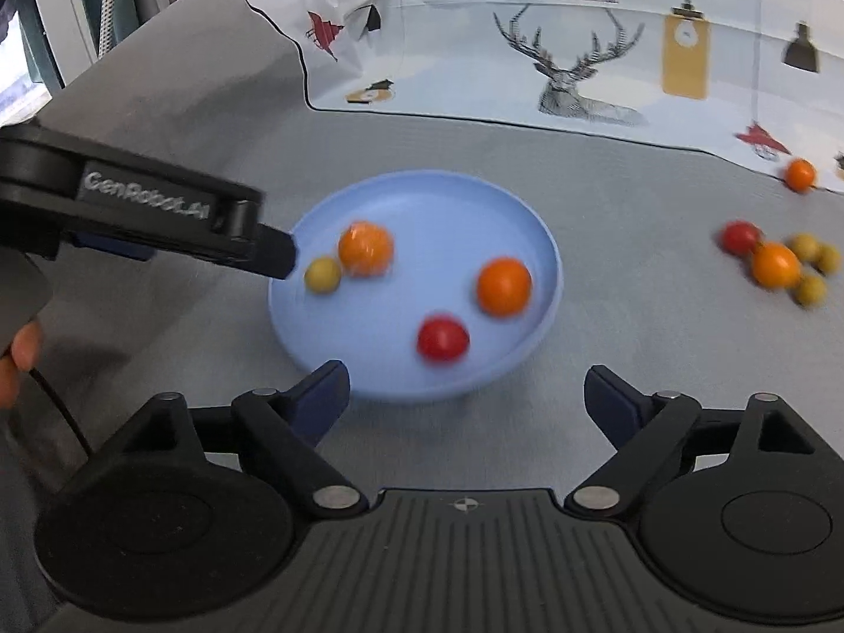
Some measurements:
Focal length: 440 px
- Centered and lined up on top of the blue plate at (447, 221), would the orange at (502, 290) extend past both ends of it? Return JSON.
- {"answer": "no"}
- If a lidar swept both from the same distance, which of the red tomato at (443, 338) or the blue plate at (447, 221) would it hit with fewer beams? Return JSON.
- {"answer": "the red tomato"}
